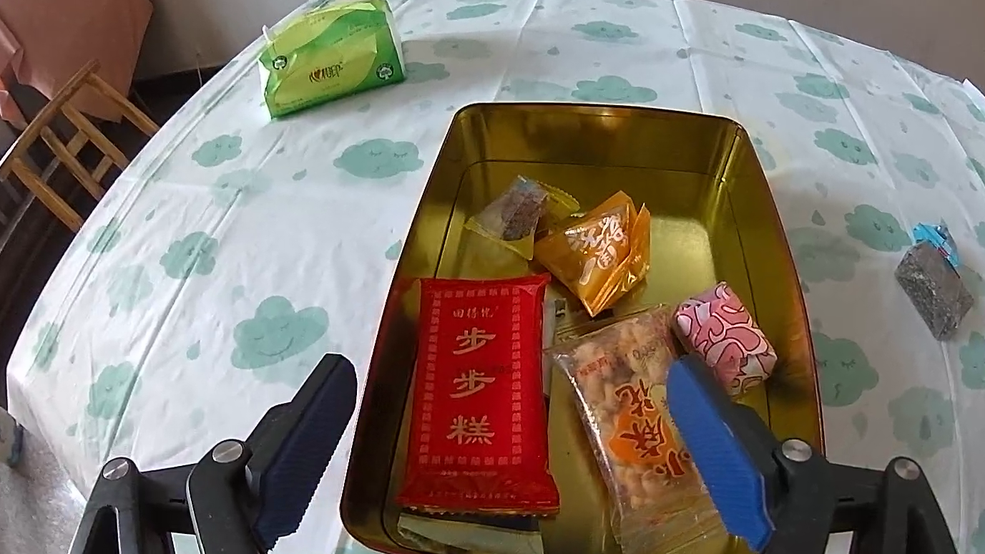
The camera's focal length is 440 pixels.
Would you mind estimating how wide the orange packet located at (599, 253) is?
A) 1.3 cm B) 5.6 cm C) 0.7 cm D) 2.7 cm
B
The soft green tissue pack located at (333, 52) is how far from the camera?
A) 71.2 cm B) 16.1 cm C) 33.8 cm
C
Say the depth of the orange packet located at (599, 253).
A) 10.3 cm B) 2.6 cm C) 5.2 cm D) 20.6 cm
D
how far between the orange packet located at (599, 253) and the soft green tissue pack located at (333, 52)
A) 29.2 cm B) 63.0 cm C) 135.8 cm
A
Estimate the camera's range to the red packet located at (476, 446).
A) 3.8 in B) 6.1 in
B
